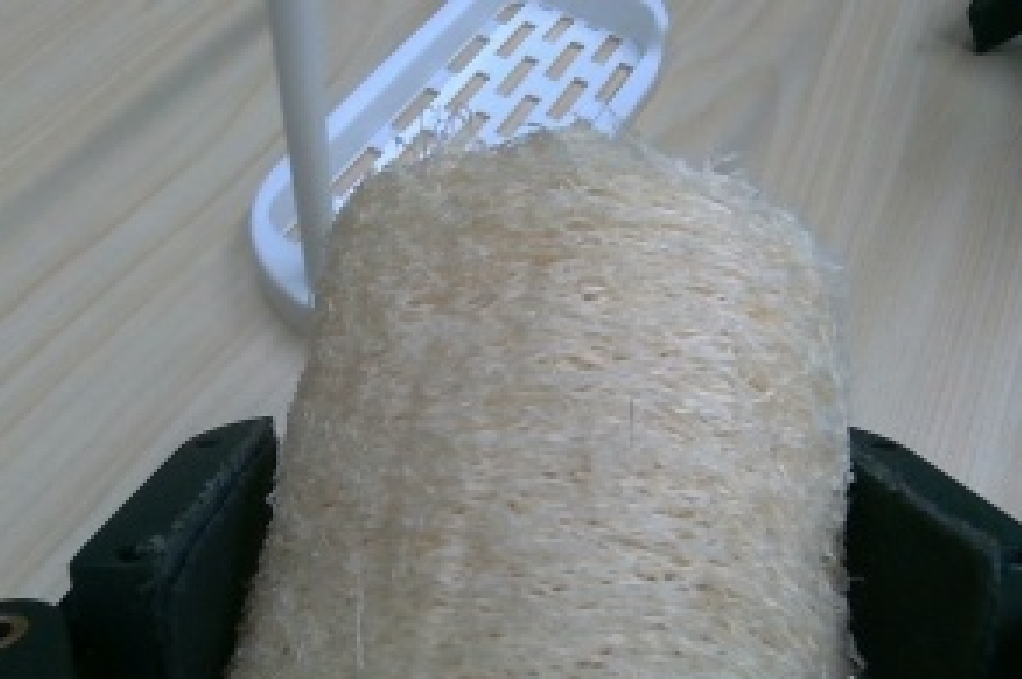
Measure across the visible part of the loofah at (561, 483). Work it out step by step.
Real size ≈ 5.6 cm
Edges: (283, 485), (846, 482)
Size in pixels = √((846 − 283)² + (485 − 482)²) = 563 px
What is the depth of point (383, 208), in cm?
7.8
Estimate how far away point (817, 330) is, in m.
0.08
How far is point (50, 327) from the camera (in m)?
0.19
